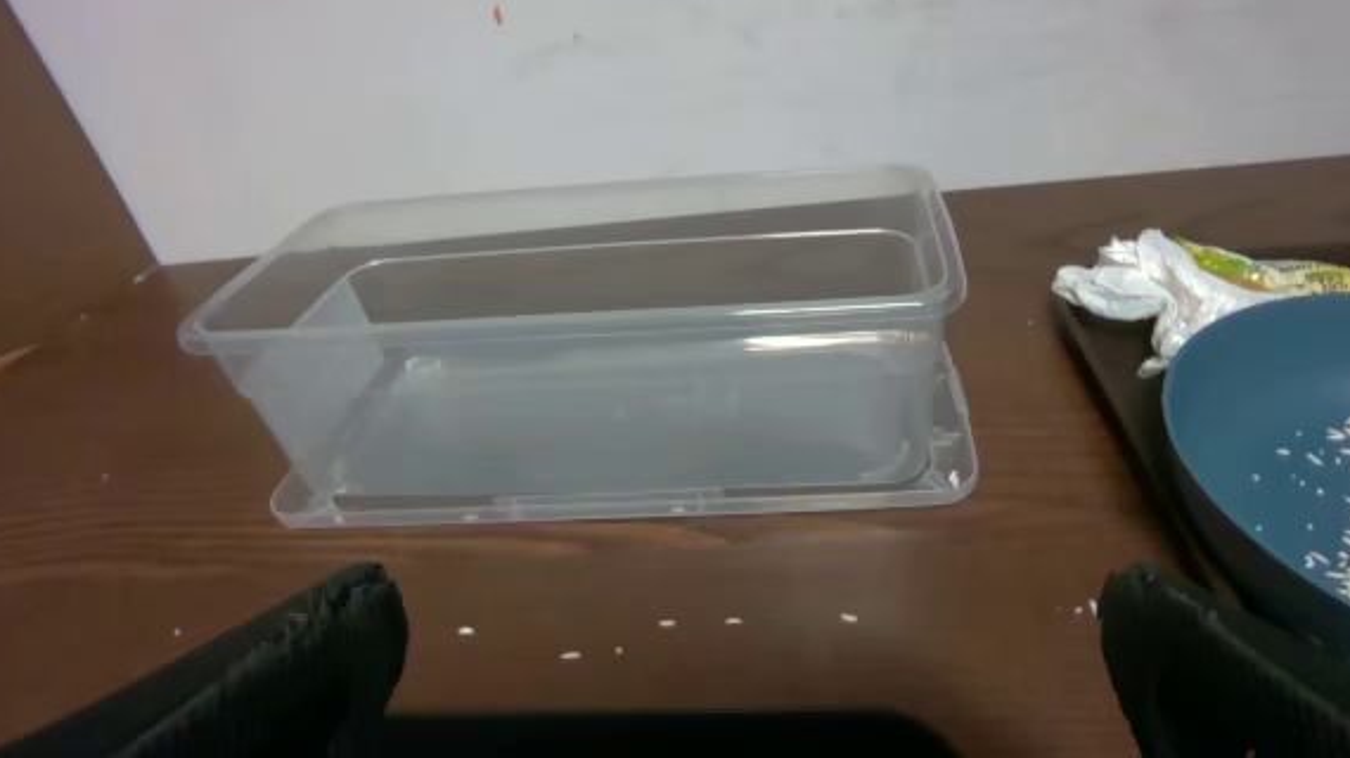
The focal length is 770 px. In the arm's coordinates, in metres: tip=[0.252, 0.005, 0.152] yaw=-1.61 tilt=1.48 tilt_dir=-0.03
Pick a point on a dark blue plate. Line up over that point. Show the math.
Dark blue plate: pixel (1315, 358)
Going straight down, the gripper lands: below the picture
Error right in the picture ≈ 0.239 m
Error up in the picture ≈ 0.217 m
Picture right, in the arm's axes = (cos(yaw), sin(yaw)) = (cos(-1.61), sin(-1.61)) = (-0.039, -0.999)
Picture up, in the arm's axes = (-sin(yaw), cos(yaw)) = (0.999, -0.039)
Move = error right × picture right + error up × picture up = 0.239 × (-0.039, -0.999) + 0.217 × (0.999, -0.039) = (0.207, -0.247) m
Goal = tip + move = (0.252, 0.005) + (0.207, -0.247) = (0.459, -0.242) m
Length of the move = √(0.207² + (-0.247)²) = 0.322 m
Lined up before moving (within 0.02 m)? 0.322 ≥ 0.02, so no
